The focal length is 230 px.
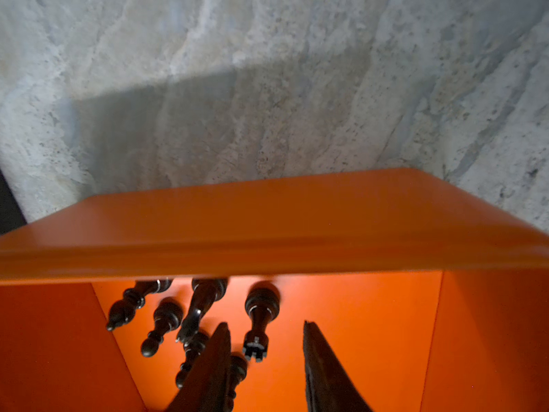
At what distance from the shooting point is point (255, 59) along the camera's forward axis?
3.44 inches

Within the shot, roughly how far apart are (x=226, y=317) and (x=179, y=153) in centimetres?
8.6

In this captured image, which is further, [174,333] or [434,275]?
[174,333]

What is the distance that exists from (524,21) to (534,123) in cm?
3.3

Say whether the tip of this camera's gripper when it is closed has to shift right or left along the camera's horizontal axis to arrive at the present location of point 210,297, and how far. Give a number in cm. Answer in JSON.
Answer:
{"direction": "left", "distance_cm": 2.5}

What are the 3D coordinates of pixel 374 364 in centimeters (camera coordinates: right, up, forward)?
(5.5, -8.2, 13.2)

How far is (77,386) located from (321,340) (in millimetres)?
130

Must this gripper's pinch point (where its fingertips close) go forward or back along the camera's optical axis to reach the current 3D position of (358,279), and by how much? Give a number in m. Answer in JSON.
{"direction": "forward", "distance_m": 0.019}

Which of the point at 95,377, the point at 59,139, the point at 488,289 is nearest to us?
the point at 488,289

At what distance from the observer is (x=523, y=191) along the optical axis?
97 millimetres

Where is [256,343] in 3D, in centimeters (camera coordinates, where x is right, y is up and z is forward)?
(-0.8, -5.4, 9.7)

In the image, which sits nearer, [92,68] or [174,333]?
[92,68]

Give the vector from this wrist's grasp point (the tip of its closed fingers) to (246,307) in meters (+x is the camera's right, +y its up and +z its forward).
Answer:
(-0.009, 0.002, 0.021)

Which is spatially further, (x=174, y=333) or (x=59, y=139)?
(x=174, y=333)

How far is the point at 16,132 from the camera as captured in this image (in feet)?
0.343

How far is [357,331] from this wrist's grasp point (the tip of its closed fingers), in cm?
5.8

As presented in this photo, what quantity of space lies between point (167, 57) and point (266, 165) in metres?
0.056

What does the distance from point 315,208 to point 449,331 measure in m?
0.091

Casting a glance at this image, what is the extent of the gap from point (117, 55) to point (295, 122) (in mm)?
76

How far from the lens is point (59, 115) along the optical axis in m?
0.100

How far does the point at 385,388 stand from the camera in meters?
0.138

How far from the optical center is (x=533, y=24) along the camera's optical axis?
0.257 feet

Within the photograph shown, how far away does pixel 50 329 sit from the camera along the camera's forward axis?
4.16 inches

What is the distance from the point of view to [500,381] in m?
0.078

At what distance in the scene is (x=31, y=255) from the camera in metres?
0.061

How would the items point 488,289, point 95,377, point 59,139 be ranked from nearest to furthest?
point 488,289
point 59,139
point 95,377

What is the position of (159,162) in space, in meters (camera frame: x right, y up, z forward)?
(-0.053, 0.019, 0.104)
